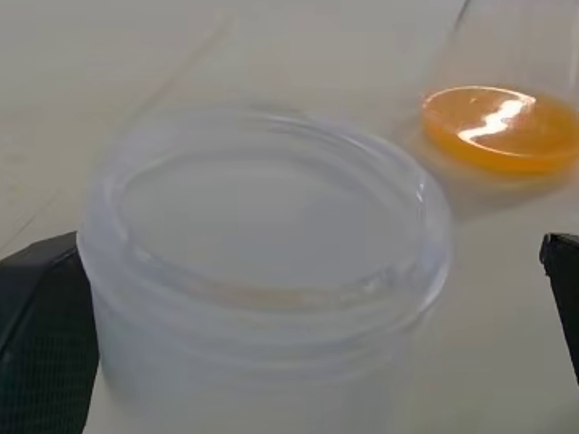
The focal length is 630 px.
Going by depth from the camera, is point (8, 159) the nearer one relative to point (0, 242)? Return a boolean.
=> False
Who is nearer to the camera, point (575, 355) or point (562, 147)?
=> point (575, 355)
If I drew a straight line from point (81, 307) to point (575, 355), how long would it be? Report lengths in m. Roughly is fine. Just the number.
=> 0.07
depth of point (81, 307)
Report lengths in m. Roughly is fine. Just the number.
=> 0.08
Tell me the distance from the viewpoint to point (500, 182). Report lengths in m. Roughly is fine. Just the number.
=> 0.31
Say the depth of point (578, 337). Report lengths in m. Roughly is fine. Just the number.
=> 0.09
